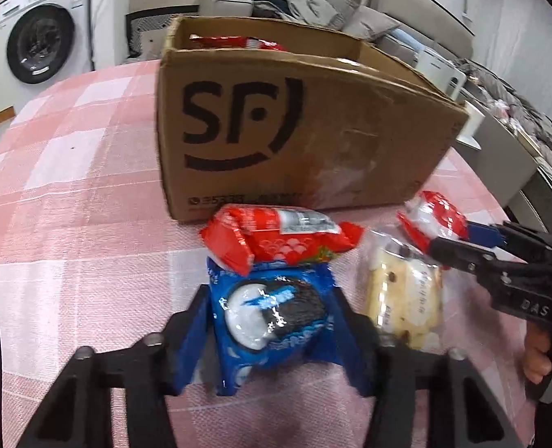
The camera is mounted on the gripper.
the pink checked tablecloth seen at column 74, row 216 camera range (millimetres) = 153
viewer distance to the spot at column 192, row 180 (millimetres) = 134
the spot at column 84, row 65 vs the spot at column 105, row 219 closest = spot at column 105, row 219
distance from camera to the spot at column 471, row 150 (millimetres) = 845
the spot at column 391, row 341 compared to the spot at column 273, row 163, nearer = spot at column 391, row 341
